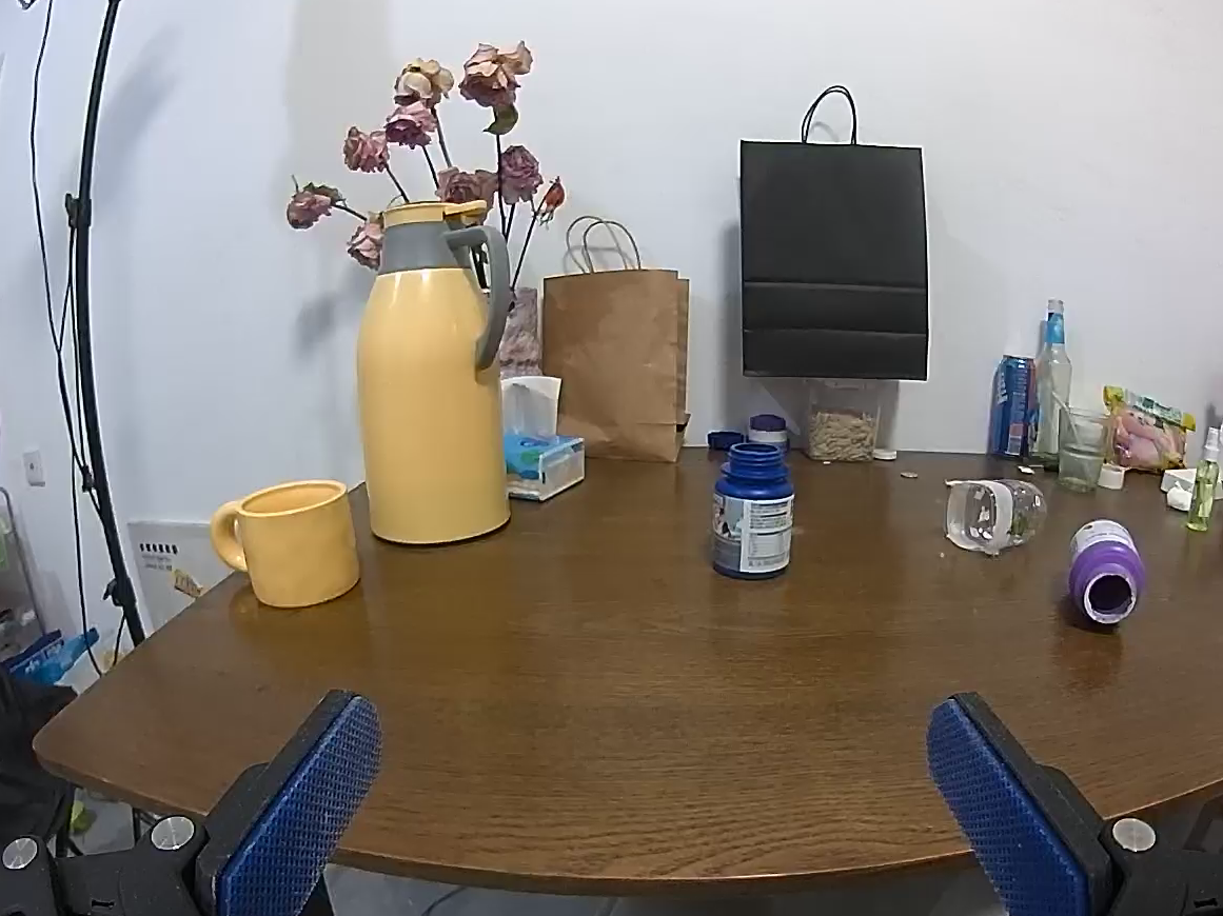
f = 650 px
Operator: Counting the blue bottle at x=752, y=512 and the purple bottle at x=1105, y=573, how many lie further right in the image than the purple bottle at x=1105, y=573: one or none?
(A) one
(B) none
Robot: B
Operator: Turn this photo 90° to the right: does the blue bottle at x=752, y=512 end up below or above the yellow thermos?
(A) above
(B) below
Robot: B
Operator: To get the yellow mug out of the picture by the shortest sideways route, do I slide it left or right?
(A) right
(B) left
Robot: B
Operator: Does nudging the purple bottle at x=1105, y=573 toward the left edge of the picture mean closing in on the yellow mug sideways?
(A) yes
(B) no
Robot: A
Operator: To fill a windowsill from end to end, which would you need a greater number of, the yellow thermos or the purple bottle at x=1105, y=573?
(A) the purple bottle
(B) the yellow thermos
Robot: A
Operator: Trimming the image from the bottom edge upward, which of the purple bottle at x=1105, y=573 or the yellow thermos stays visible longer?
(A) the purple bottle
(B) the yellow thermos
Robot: B
